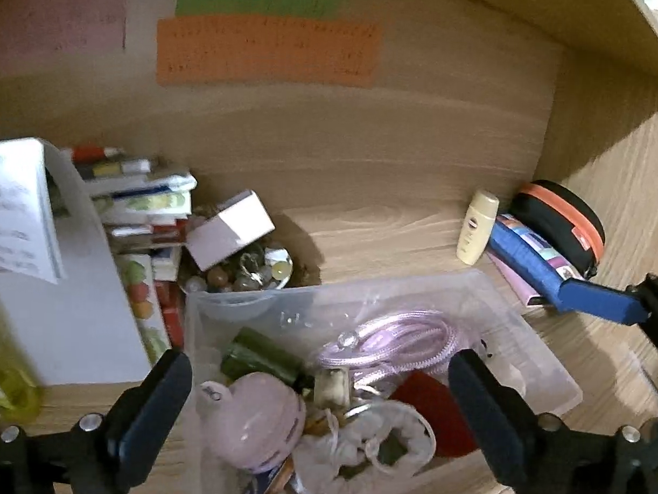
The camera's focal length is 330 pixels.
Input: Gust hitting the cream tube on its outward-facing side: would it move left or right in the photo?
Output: left
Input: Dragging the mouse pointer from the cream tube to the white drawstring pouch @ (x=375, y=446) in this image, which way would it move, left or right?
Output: left
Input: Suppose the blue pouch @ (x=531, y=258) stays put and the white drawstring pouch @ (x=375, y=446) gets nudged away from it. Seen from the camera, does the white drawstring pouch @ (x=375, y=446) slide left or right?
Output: left
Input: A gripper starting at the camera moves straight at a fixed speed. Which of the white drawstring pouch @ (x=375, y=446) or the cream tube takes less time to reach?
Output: the white drawstring pouch
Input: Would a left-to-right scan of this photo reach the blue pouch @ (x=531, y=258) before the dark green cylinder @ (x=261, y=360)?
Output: no
